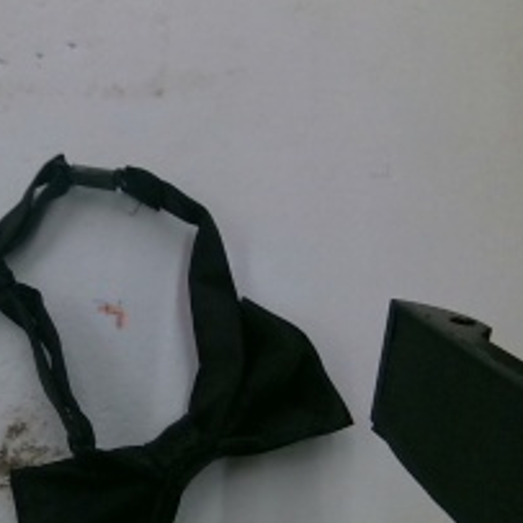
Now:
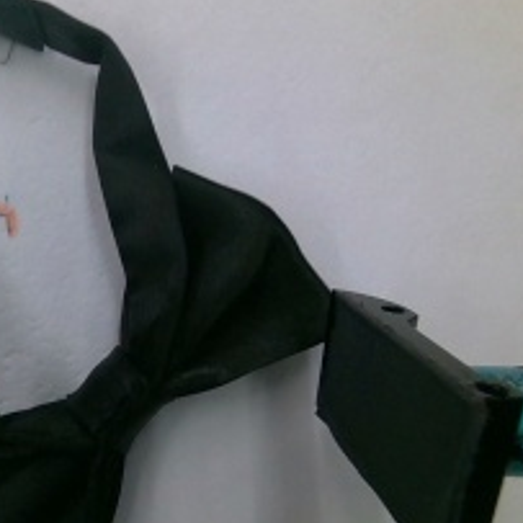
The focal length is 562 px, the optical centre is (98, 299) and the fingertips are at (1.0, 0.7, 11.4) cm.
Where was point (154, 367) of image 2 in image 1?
[213, 429]
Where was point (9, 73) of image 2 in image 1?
[134, 221]
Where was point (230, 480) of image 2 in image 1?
out of view
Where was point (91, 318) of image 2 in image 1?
[168, 393]
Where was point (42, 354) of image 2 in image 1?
[129, 413]
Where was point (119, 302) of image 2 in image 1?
[191, 384]
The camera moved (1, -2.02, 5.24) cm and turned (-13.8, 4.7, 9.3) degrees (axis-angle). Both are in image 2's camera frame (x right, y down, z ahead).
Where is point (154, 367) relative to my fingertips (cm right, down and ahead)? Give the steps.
Same point in image 1: (213, 429)
Lens distortion: small
Without the rotation = (213, 429) rotated by (13.8, -4.7, -9.3) degrees = (172, 275)
Shift in y = 275 − 367 = -92 px
Pixels from centre = 275 − 299 = -24 px
Depth = (focal length × move down − pixels from centre × move ahead) ÷ shift = (562 × (-2.02) − (-24) × 5.24) ÷ (-92) = (-1135.24 − (-125.76)) ÷ (-92) = -1009.48 ÷ (-92) = 11.0 cm
Right of the camera = (x − centre x) × depth ÷ focal length = (154 − 98) × 11.0 ÷ 562 = 1.1 cm
Down from the camera = (y − centre y) × depth ÷ focal length = (367 − 299) × 11.0 ÷ 562 = 1.3 cm
From the fingertips = (right, down, depth) − fingertips = (1.1, 1.3, 11.0) − (1.0, 0.7, 11.4) = (0.1, 0.6, -0.4) cm
Between the fingers? yes
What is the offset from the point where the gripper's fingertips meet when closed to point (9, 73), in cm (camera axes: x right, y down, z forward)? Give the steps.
Same point in image 1: (134, 221)
Lens distortion: small
Without the rotation = (134, 221) rotated by (13.8, -4.7, -9.3) degrees = (63, 75)
Shift in x = 63 − 9 = 54 px
Pixels from centre = 63 − 98 = -35 px
Depth = (focal length × move right − pixels from centre × move ahead) ÷ shift = (562 × 1 − (-35) × 5.24) ÷ 54 = (562 − (-183.4)) ÷ 54 = 745.4 ÷ 54 = 13.8 cm
Right of the camera = (x − centre x) × depth ÷ focal length = (9 − 98) × 13.8 ÷ 562 = -2.2 cm
Down from the camera = (y − centre y) × depth ÷ focal length = (73 − 299) × 13.8 ÷ 562 = -5.5 cm
From the fingertips = (right, down, depth) − fingertips = (-2.2, -5.5, 13.8) − (1.0, 0.7, 11.4) = (-3.2, -6.2, 2.4) cm
Between the fingers? no
